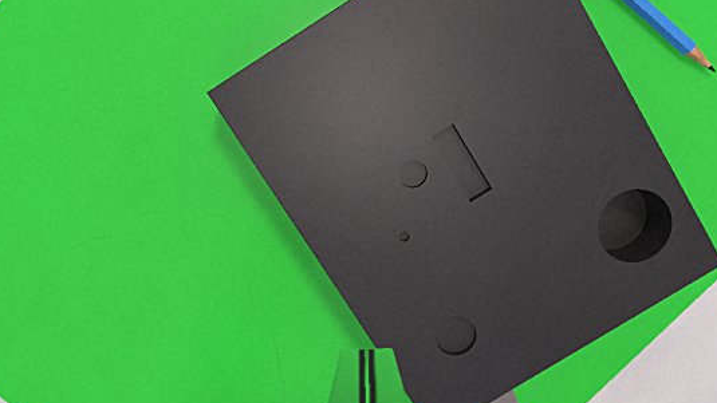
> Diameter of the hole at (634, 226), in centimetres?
3.4
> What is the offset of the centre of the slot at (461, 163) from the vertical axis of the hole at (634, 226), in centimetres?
8.5
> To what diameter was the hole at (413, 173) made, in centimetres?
1.3
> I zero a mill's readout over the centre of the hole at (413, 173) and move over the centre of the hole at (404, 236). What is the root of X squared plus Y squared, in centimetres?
2.9
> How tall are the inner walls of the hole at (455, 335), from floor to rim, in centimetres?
0.4
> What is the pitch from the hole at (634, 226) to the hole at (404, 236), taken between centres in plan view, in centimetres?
10.5
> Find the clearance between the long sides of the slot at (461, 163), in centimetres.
1.1
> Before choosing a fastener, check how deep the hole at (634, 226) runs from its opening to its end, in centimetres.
2.3
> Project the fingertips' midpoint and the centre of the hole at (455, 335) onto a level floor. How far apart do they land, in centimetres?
6.9
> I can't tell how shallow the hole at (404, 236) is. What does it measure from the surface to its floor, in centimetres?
0.3
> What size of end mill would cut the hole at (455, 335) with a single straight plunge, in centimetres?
1.9
